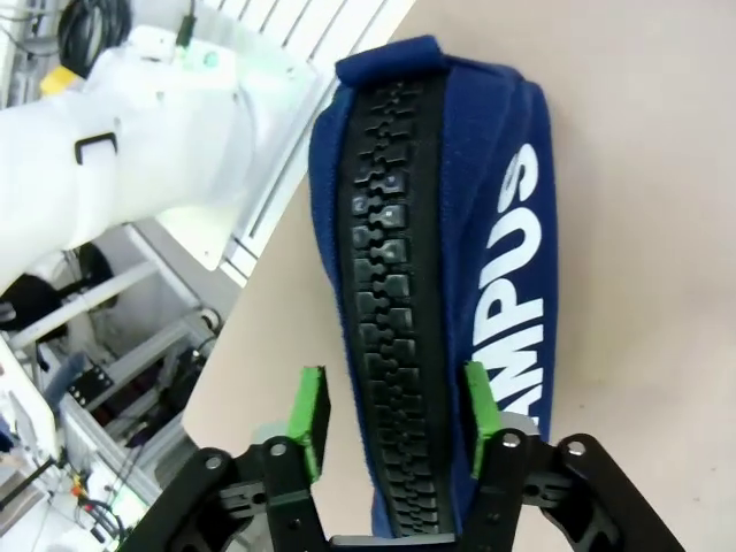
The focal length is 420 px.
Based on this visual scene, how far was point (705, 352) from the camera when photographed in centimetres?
14.7

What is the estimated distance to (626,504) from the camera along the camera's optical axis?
0.237ft

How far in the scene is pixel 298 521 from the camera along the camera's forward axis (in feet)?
0.262

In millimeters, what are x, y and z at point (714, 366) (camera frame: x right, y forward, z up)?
(164, 147, -39)

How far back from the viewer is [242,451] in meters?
0.315

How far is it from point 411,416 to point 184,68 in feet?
1.059

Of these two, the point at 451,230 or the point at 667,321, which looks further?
the point at 667,321

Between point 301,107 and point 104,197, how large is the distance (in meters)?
0.173

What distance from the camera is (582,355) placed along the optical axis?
6.89 inches

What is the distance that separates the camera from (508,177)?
0.124 meters

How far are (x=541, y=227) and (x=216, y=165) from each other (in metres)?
0.284

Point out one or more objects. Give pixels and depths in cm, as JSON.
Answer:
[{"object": "navy zip pouch", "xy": [505, 265], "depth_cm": 14.0}]

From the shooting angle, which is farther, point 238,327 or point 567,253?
point 238,327

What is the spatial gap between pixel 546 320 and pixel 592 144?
0.240ft

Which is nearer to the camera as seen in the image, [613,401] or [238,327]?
[613,401]

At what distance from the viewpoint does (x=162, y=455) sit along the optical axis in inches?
42.02

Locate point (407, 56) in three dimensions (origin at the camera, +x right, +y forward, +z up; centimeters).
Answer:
(1.1, 10.2, 6.2)

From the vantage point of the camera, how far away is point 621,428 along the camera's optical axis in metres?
0.178
